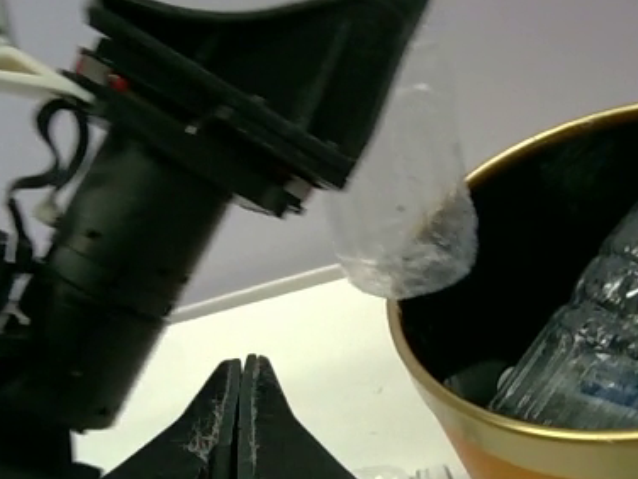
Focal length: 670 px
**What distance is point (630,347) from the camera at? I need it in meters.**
0.304

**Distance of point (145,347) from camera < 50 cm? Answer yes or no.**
Yes

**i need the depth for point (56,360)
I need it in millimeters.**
219

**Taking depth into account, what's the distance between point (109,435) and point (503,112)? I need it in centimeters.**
58.3

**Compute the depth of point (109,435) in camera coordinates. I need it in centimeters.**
79.2

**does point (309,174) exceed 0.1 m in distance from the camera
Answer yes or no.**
Yes

